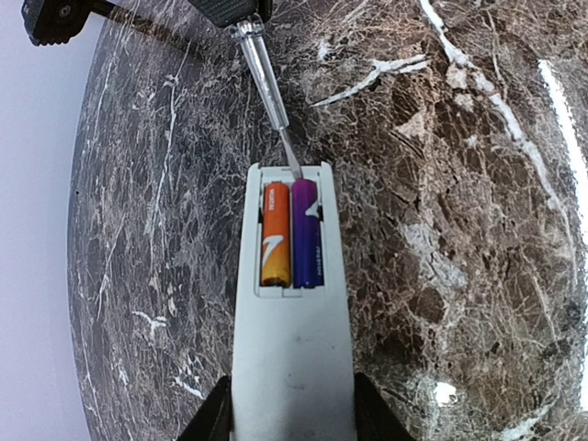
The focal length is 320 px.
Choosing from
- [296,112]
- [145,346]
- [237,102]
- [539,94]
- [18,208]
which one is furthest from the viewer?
[18,208]

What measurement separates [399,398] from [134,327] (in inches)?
10.50

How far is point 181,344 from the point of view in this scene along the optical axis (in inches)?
9.31

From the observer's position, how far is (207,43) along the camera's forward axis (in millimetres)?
253

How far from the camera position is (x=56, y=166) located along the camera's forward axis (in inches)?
19.71

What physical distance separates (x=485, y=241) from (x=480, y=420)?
84 millimetres

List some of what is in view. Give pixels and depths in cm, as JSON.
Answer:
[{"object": "white remote control", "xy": [292, 359], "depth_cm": 8.3}]

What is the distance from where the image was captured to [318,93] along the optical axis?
0.175 metres

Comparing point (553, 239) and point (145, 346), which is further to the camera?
point (145, 346)

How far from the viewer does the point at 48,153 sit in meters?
0.488

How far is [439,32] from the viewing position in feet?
0.431

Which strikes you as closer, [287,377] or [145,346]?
[287,377]

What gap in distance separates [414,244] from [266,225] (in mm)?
71

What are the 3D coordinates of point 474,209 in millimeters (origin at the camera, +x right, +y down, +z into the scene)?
(82, -5, 121)

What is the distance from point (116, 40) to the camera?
445 millimetres

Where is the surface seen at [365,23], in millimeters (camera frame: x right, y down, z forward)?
(47, -118, 158)

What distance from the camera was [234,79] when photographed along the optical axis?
0.222 meters

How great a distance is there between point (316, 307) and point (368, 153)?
92mm
